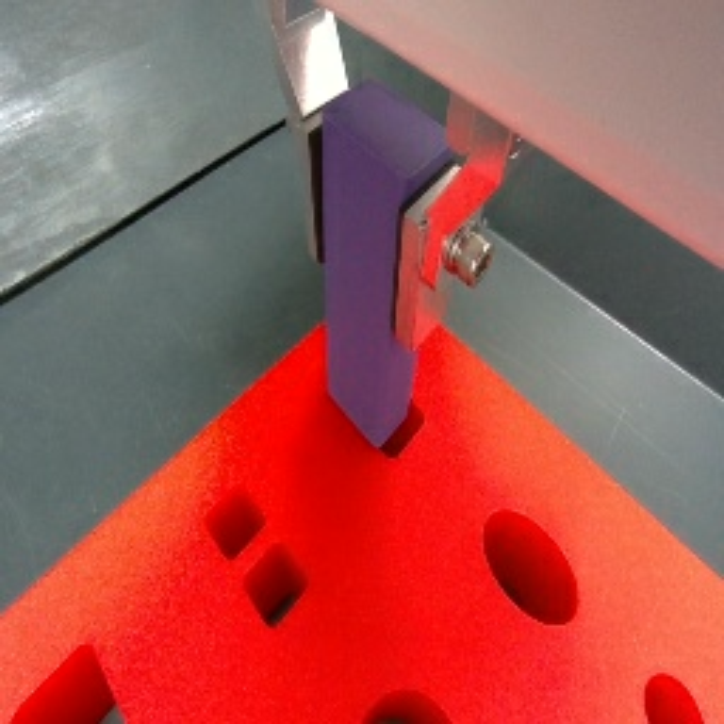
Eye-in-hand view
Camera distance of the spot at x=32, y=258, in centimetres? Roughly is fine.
The spot at x=32, y=258 sits about 29 centimetres away.
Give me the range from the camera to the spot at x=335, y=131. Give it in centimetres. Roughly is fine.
12 centimetres.
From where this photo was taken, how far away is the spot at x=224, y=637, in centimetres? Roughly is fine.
Roughly 15 centimetres.
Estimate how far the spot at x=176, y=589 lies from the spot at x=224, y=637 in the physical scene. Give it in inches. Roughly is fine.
Close to 1 inch.
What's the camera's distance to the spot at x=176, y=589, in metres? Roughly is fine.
Somewhere near 0.16 metres.
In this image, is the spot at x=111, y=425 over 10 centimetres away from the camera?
yes
